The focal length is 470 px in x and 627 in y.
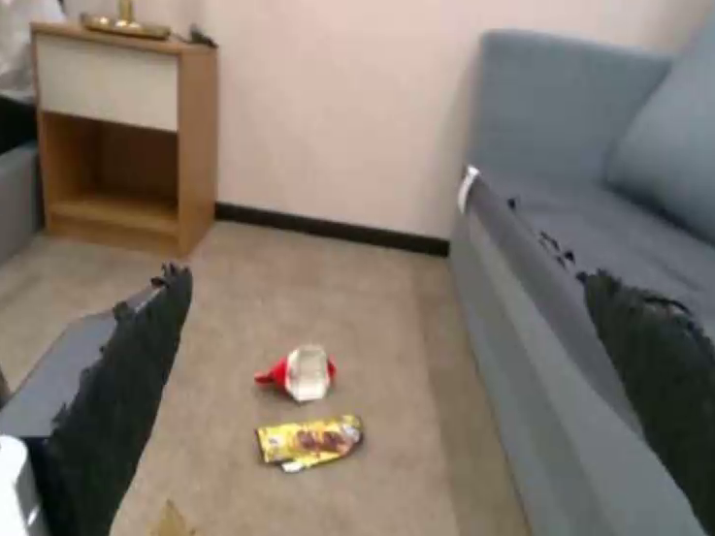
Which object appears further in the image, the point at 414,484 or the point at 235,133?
the point at 235,133

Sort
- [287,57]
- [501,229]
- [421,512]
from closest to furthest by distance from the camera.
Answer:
[421,512] < [501,229] < [287,57]

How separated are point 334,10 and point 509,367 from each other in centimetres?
104.2

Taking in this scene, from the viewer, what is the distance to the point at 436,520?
739 mm

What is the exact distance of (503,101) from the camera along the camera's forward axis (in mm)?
1412

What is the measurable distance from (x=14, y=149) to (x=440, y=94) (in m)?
1.239

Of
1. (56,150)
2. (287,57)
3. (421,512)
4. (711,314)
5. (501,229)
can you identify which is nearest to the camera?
(711,314)

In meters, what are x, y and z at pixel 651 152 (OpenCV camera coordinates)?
(0.728, -0.214, 1.185)

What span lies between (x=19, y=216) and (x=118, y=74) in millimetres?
389

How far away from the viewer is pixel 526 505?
734 millimetres

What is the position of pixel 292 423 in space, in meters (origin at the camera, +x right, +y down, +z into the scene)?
(-0.120, 0.215, 0.866)

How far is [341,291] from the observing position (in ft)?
4.422

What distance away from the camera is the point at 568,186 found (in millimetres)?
1261

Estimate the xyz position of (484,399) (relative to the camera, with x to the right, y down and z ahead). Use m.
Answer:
(0.276, 0.215, 1.025)

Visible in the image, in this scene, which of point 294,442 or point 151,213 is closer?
point 294,442

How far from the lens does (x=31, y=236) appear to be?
1288 millimetres

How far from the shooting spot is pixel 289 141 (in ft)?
5.243

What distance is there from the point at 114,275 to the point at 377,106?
88.3 centimetres

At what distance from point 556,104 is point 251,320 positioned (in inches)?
38.65

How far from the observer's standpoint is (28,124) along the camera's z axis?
1.295m

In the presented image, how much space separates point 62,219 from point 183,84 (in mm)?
467

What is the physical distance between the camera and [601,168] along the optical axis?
1.398m

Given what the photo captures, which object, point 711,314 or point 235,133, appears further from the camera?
point 235,133
